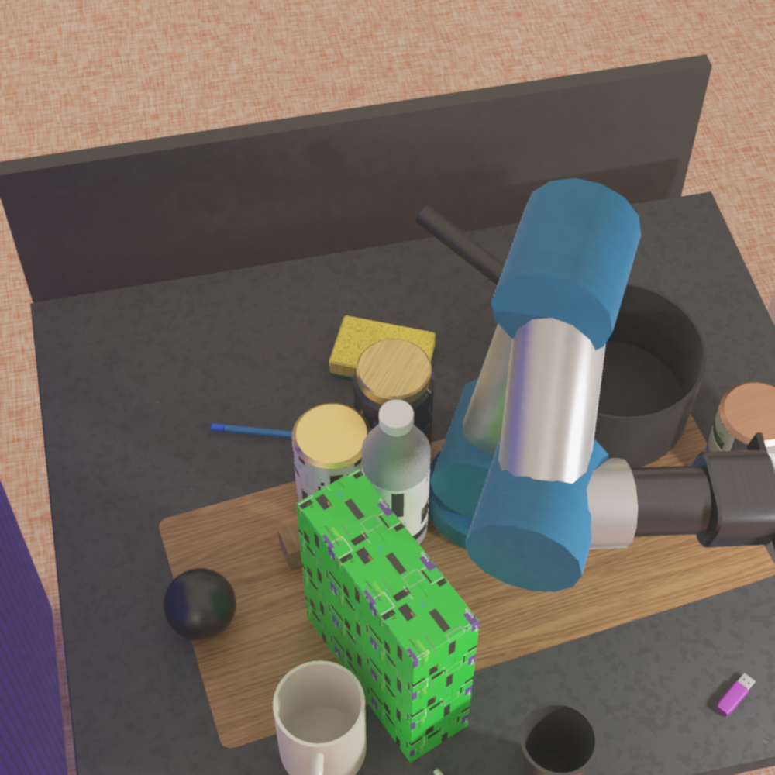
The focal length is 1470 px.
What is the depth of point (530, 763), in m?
1.209
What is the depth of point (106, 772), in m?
1.293
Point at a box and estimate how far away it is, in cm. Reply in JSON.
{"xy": [387, 613], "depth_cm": 115.2}
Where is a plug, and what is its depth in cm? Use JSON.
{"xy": [735, 695], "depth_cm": 132.5}
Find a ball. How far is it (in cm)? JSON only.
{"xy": [199, 604], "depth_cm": 131.7}
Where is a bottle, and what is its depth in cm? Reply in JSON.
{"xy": [400, 465], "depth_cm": 130.3}
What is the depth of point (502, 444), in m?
1.166
